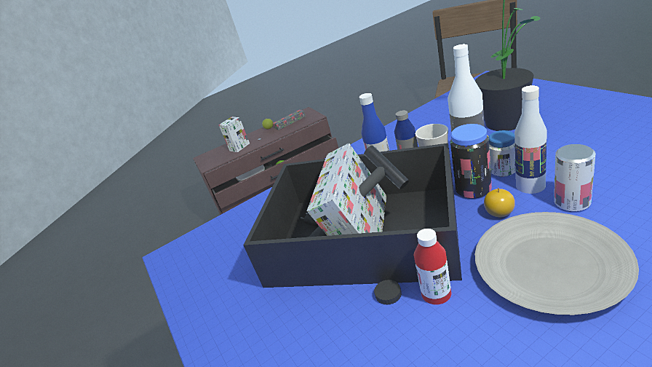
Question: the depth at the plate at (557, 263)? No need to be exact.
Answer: 76 centimetres

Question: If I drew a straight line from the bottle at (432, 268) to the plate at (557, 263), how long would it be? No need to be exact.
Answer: 24 centimetres

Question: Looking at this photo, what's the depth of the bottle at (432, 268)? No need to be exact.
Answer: 71 centimetres

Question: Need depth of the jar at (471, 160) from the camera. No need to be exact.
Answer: 91 centimetres

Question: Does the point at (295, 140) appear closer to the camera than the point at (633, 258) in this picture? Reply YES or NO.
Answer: NO

